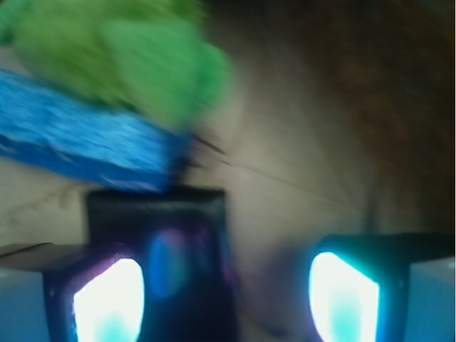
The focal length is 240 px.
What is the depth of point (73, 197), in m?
0.08
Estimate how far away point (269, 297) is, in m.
0.09
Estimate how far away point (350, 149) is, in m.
0.10
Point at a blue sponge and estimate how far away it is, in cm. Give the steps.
Pixel: (86, 142)
Edge pixels: (69, 177), (94, 108)
Size in pixels = sqrt((94 - 69)**2 + (177 - 108)**2) = 73 px
Physical size ~ 1.8 cm
Depth = focal length * physical size / size in pixels = 240 * 1.8 / 73 = 5.9 cm
